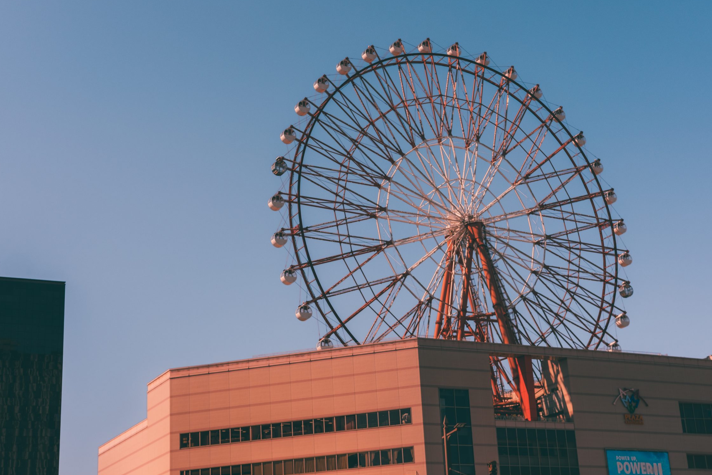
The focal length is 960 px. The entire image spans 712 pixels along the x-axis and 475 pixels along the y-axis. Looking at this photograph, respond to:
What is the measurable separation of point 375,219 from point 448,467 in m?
22.5

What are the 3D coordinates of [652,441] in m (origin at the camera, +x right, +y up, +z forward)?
(21.22, -14.59, 69.32)

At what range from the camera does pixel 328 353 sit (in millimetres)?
66719

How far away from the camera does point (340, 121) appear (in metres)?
72.0

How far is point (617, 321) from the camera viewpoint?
76.7 m

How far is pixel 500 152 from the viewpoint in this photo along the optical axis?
7681 cm

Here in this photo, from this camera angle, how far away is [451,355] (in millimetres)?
65769

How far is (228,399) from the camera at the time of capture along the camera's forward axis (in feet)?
221

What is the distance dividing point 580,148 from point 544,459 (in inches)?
1049

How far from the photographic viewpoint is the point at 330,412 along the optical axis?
214ft

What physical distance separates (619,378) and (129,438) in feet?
123

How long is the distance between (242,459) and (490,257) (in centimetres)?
2352

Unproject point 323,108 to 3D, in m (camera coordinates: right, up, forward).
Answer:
(-2.44, 9.57, 71.44)

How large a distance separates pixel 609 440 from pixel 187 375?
30.2m

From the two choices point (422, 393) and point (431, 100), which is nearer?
point (422, 393)

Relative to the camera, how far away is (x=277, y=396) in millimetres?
66609

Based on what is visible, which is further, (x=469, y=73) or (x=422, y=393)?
(x=469, y=73)

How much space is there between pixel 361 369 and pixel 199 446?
12.5 meters

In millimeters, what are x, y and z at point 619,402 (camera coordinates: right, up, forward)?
(18800, -11773, 69203)

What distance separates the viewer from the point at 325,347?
67463 millimetres
